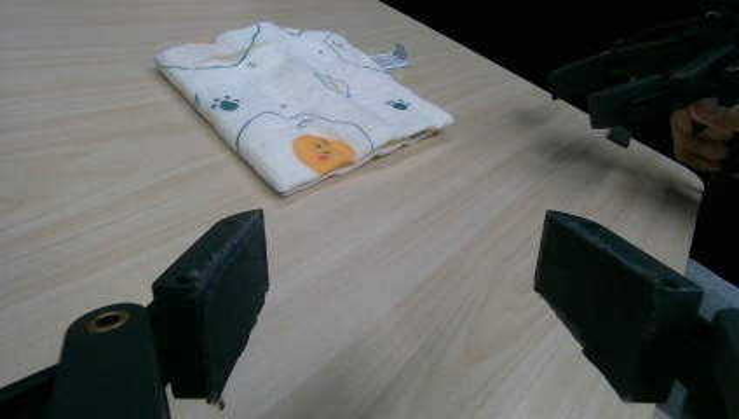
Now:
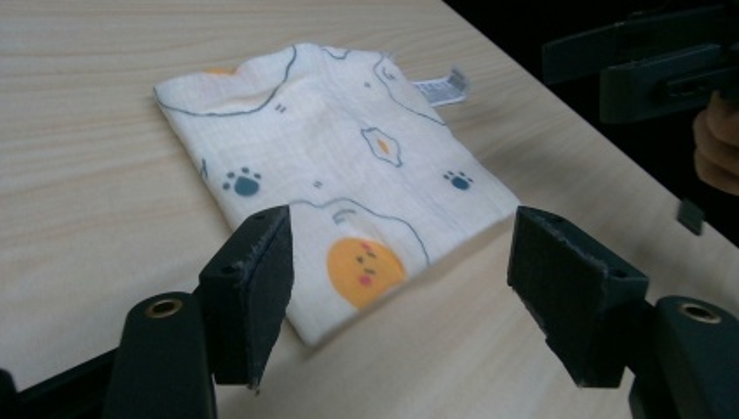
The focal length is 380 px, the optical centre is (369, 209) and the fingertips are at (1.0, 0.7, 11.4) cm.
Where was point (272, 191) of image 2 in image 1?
[248, 107]
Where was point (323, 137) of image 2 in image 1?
[285, 78]
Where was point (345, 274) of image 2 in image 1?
[307, 154]
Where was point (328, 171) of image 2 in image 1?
[291, 99]
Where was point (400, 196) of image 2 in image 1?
[348, 109]
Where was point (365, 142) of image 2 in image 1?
[318, 79]
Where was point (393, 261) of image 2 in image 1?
[344, 147]
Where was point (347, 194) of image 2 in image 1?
[306, 111]
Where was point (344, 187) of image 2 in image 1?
[304, 107]
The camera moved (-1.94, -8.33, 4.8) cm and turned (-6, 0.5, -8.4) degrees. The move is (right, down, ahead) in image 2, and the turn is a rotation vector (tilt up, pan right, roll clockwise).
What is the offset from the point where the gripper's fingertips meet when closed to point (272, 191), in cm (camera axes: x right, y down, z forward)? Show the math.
In image 1: (248, 107)
Lens distortion: small
Without the rotation = (248, 107) rotated by (6, -0.5, 8.4) degrees = (260, 45)
Parallax in y = 45 - 191 = -146 px
Pixels from centre = 45 - 209 = -164 px
Depth = (focal length · move down - pixels from centre · move ahead) / parallax = (380 · (-8.33) - (-164) · 4.8) / (-146) = (-3165.4 - (-787.2)) / (-146) = -2378.2 / (-146) = 16.3 cm
Right of the camera = (x - centre x) · depth / focal length = (272 - 369) · 16.3 / 380 = -4.2 cm
Down from the camera = (y - centre y) · depth / focal length = (191 - 209) · 16.3 / 380 = -0.8 cm
From the fingertips = (right, down, depth) - fingertips = (-4.2, -0.8, 16.3) - (1.0, 0.7, 11.4) = (-5.2, -1.5, 4.9) cm
Between the fingers? no
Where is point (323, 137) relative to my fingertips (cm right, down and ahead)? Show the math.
In image 1: (285, 78)
Lens distortion: small
Without the rotation = (285, 78) rotated by (6, -0.5, 8.4) degrees = (302, 20)
Parallax in y = 20 - 137 = -117 px
Pixels from centre = 20 - 209 = -189 px
Depth = (focal length · move down - pixels from centre · move ahead) / parallax = (380 · (-8.33) - (-189) · 4.8) / (-117) = (-3165.4 - (-907.2)) / (-117) = -2258.2 / (-117) = 19.3 cm
Right of the camera = (x - centre x) · depth / focal length = (323 - 369) · 19.3 / 380 = -2.3 cm
Down from the camera = (y - centre y) · depth / focal length = (137 - 209) · 19.3 / 380 = -3.7 cm
From the fingertips = (right, down, depth) - fingertips = (-2.3, -3.7, 19.3) - (1.0, 0.7, 11.4) = (-3.3, -4.4, 7.9) cm
Between the fingers? no
